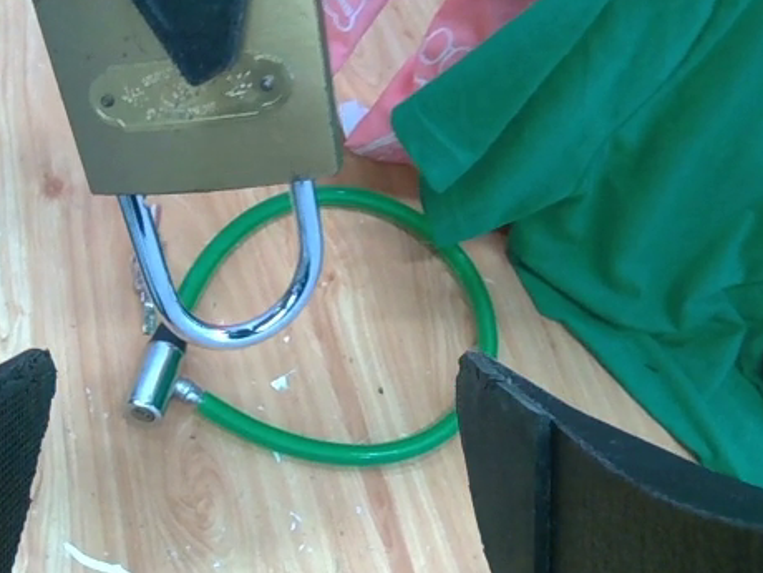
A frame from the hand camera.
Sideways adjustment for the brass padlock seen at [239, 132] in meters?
Left 0.004 m
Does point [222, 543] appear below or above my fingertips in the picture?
Below
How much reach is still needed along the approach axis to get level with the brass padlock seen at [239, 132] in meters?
0.049 m
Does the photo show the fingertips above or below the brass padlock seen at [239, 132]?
Below
